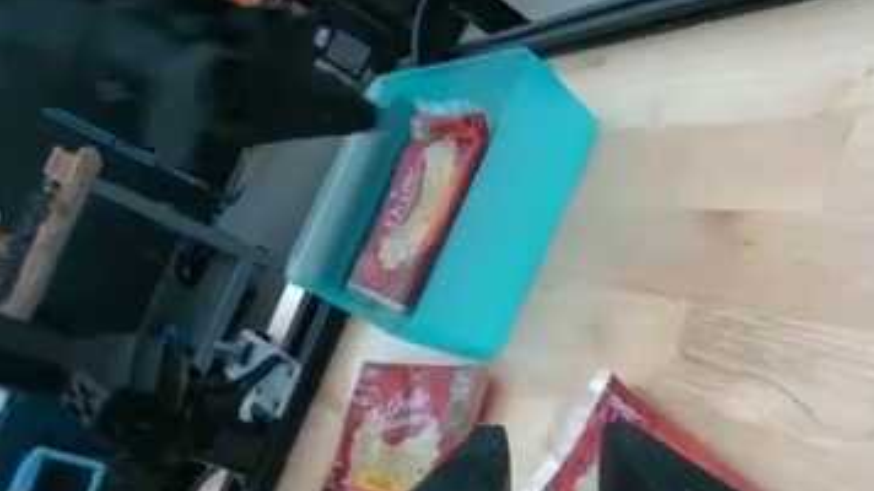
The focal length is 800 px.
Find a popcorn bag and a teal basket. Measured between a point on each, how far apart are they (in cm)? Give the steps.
Popcorn bag: at (411, 421), depth ≈ 51.3 cm
Teal basket: at (460, 322), depth ≈ 46.3 cm
Gap in the image plane ≈ 7.1 cm
Depth gap = 51.3 - 46.3 = 5.0 cm
Straight-line distance = sqrt(gap in the image plane^2 + depth gap^2) = sqrt(7.1^2 + 5.0^2) = 8.7 cm
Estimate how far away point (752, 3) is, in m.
0.410
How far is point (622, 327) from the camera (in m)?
0.406
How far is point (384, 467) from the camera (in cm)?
51.7
